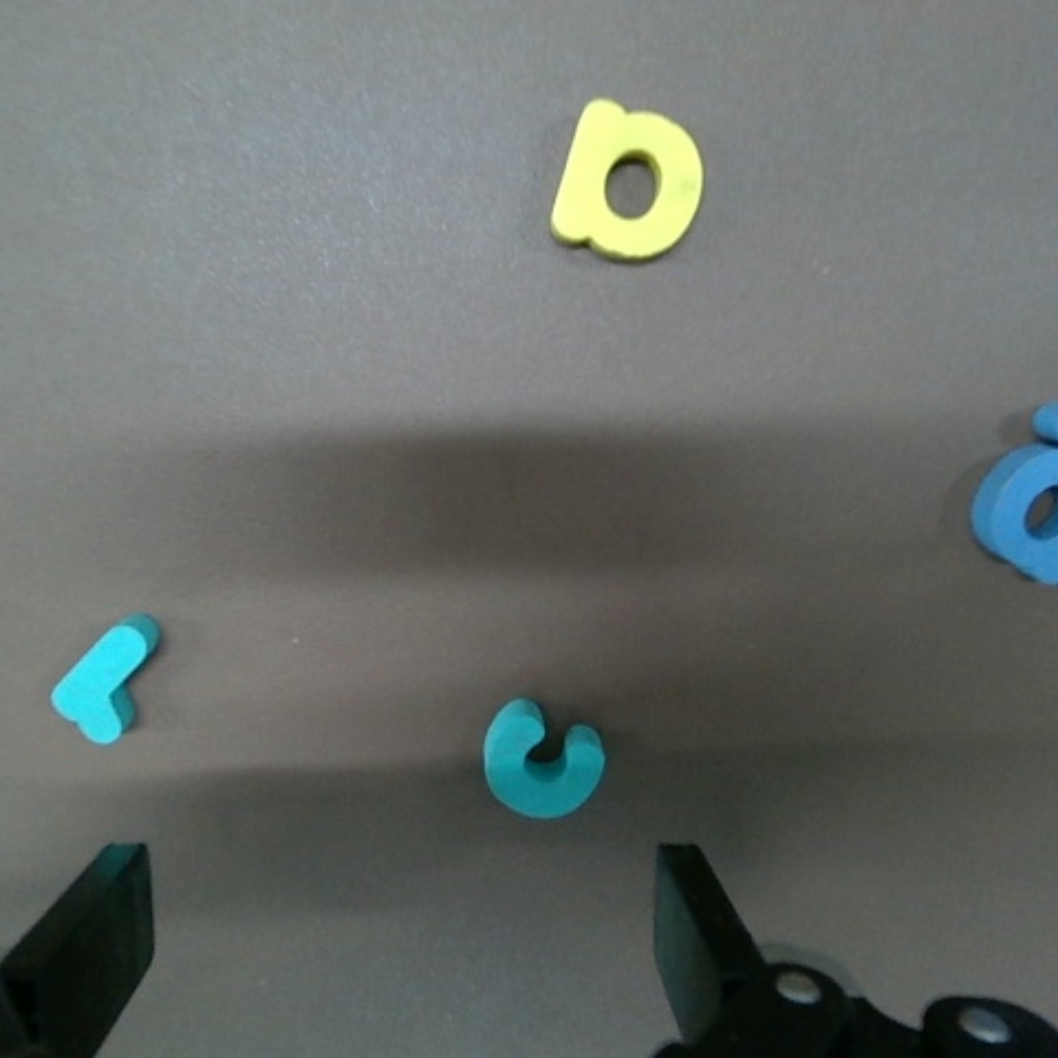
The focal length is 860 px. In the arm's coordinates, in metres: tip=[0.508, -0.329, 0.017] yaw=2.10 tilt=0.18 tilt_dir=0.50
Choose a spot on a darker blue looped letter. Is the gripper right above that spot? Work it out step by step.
Darker blue looped letter: at (1054, 490)
Spot straight below the gripper: (412, 788)
Error right in the image ≈ 0.133 m
Error up in the image ≈ 0.065 m
Image right, in the arm's axes = (cos(yaw), sin(yaw)) = (cos(2.10), sin(2.10)) = (-0.505, 0.863)
Image up, in the arm's axes = (-sin(yaw), cos(yaw)) = (-0.863, -0.505)
Move = error right × image right + error up × image up = 0.133 × (-0.505, 0.863) + 0.065 × (-0.863, -0.505) = (-0.123, 0.082) m
New position = tip + move = (0.508, -0.329) + (-0.123, 0.082) = (0.385, -0.247) m
Distance to move = √((-0.123)² + 0.082²) = 0.148 m
Lined up (within 0.02 m)? 0.148 ≥ 0.02, so no
